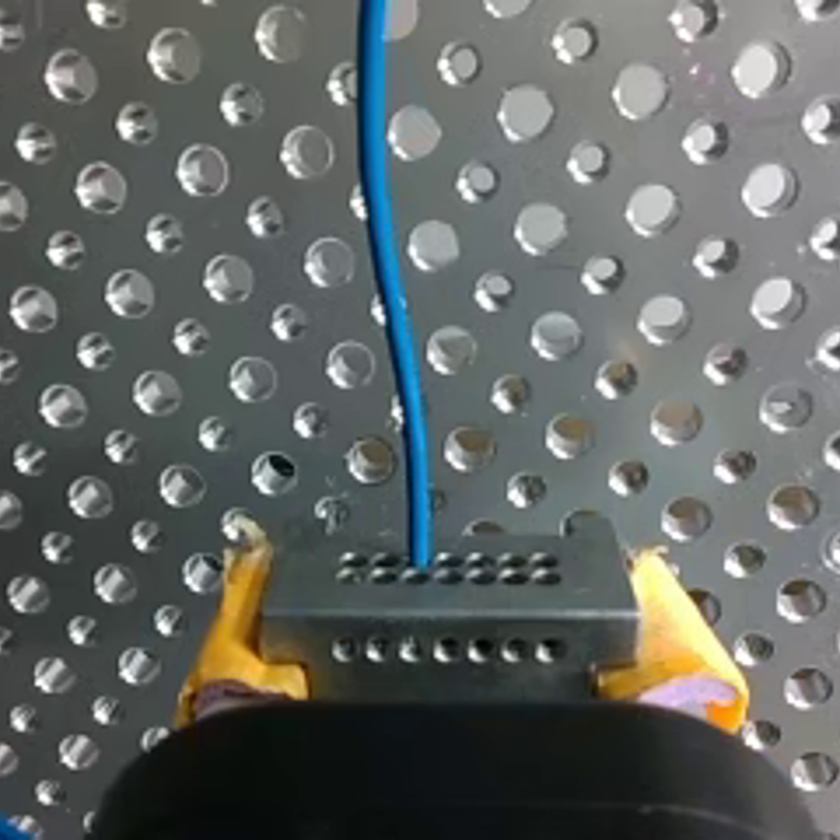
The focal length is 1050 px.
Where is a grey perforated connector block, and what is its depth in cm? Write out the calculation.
Location: (495, 624)
Endpoints: (260, 630), (634, 608)
Size in the image = sqrt((634 - 260)^2 + (630 - 608)^2) = 375 px
True size: about 4.0 cm
Depth = focal length * true size / size in the image = 1050 * 4.0 / 375 = 11.2 cm
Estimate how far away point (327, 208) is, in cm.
19.5
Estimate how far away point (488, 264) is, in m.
0.20
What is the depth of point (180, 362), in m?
0.21
